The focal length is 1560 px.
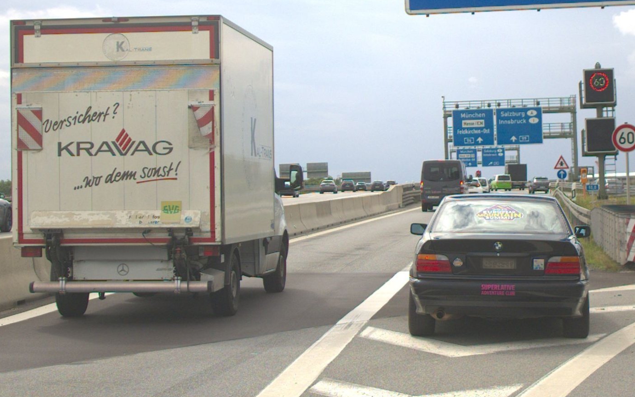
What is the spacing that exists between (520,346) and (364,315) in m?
3.54

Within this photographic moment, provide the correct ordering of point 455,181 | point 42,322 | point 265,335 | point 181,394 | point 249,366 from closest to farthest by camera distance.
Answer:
point 181,394, point 249,366, point 265,335, point 42,322, point 455,181

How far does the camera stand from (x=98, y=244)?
49.3 feet

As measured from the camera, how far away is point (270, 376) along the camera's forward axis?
1191 centimetres

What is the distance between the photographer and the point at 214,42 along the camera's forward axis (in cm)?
1478

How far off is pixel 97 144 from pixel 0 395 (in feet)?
14.0

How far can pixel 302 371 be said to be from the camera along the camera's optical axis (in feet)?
40.1

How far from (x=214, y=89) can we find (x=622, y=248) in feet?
44.9

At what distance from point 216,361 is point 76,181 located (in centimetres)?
308

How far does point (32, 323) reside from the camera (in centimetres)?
1670

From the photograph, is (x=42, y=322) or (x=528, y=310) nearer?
(x=528, y=310)

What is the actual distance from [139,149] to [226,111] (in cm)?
93

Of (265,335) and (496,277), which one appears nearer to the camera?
(496,277)

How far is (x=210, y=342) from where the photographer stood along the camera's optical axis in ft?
48.4

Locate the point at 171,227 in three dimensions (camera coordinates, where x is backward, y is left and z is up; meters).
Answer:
(-14.76, 1.38, -0.28)

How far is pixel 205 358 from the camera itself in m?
13.1

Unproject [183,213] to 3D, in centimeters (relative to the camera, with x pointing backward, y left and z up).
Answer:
(-1491, 129, -15)

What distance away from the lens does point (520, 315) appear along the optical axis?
13.4 m

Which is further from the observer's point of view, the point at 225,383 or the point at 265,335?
the point at 265,335

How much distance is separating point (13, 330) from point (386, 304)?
488 centimetres

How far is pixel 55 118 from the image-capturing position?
1520 cm

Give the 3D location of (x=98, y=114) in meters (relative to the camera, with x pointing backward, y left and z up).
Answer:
(-14.91, 2.10, 0.80)

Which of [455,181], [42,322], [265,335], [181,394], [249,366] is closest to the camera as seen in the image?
[181,394]
